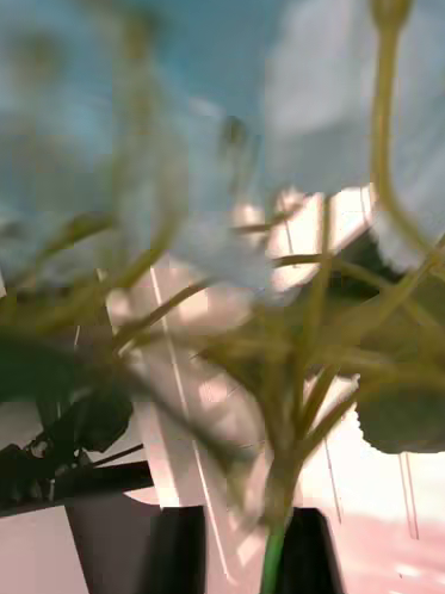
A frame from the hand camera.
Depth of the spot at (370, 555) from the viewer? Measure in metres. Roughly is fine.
0.30
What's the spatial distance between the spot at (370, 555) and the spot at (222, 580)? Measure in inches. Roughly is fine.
4
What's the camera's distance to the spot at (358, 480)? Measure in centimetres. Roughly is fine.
29
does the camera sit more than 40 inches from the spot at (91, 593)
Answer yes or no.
yes
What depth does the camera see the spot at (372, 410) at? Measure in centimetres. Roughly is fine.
25
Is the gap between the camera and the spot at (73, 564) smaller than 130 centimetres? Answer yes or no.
no
